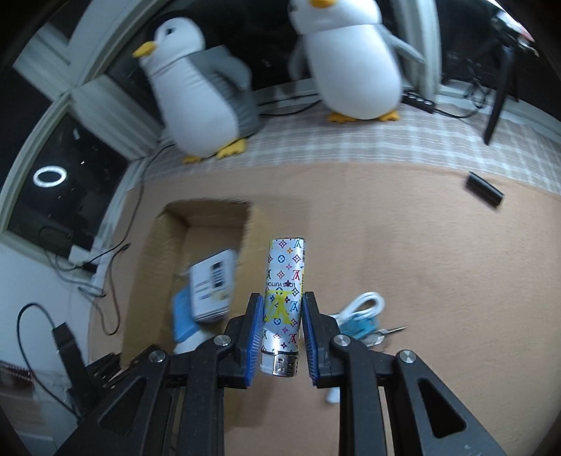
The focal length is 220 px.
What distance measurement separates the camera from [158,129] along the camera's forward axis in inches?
20.17

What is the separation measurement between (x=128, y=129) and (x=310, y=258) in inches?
24.63

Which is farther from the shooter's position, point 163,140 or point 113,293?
point 163,140

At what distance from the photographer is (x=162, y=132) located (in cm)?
52.5

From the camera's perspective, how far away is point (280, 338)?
0.107m

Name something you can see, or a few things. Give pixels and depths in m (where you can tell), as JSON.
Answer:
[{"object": "cardboard box", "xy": [154, 252], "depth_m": 0.269}, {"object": "patterned lighter", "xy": [284, 295], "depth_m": 0.114}, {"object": "black cylinder", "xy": [484, 189]}]

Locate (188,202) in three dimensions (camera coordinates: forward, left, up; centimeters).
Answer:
(24.6, 11.5, 5.1)

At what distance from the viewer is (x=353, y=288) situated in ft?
0.649

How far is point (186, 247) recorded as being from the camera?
30.0cm

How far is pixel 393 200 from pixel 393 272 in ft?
0.257

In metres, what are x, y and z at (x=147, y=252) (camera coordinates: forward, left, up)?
(0.259, 0.185, -0.013)

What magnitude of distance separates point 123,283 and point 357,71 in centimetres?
54.7

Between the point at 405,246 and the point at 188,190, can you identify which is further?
the point at 188,190

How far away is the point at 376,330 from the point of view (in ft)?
0.562

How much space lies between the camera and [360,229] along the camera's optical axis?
0.215 m

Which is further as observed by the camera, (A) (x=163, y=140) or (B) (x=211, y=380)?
(A) (x=163, y=140)

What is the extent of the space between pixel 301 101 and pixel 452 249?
34.1 cm

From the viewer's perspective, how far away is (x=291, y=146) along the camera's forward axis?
30.0 cm
